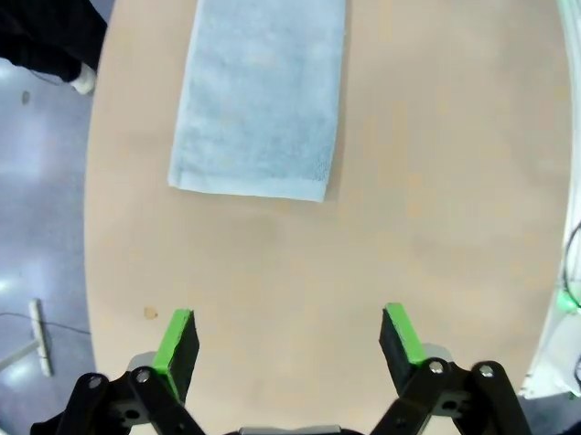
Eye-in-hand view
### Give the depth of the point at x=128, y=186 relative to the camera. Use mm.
About 352 millimetres from the camera.

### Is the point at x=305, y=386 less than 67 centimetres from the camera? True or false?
true

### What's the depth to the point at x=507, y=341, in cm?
The point at x=507, y=341 sits about 32.6 centimetres away.

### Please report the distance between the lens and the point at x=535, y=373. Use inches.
18.0 inches.

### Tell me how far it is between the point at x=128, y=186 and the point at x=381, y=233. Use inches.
Somewhere around 11.3 inches.

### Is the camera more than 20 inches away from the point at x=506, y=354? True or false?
false

